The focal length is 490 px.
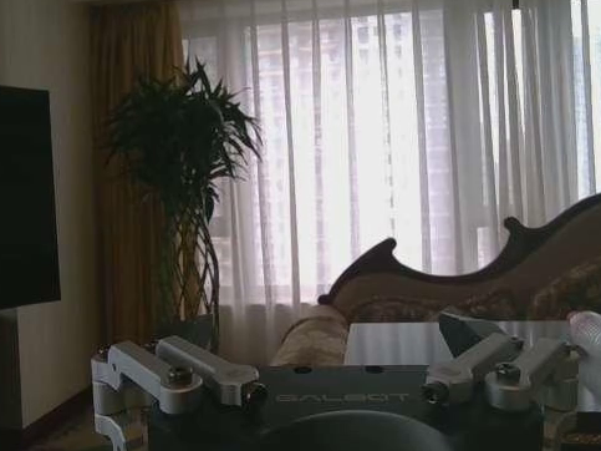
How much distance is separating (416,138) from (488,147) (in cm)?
41.3

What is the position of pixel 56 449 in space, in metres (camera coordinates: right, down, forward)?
(-1.131, 1.036, 2.291)

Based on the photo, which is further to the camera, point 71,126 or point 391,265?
point 71,126

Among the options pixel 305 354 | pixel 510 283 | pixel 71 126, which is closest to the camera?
pixel 305 354

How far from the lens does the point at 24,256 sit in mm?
2089

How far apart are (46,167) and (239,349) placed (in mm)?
1556

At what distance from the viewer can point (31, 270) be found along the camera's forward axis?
6.929 feet

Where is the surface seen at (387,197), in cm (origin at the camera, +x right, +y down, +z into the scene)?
(51.2, -16.8, 287.7)

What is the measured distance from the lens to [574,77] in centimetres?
273.2

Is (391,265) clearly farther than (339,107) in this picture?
No

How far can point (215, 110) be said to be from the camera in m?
2.009

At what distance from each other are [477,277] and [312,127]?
128.6 centimetres

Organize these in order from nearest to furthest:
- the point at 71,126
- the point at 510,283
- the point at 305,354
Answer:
the point at 305,354, the point at 510,283, the point at 71,126

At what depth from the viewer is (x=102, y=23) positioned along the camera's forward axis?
285.6 cm

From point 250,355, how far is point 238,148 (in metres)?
1.265

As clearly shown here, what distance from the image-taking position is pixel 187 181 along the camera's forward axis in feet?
7.288

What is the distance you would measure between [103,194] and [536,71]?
261.9 cm

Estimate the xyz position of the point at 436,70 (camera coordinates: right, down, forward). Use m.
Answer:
(0.788, -0.902, 2.808)

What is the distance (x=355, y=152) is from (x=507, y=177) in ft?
2.894

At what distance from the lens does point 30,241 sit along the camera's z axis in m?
2.104

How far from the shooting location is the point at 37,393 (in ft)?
7.911

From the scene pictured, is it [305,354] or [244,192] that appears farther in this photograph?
[244,192]

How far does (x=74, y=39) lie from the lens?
271.0cm
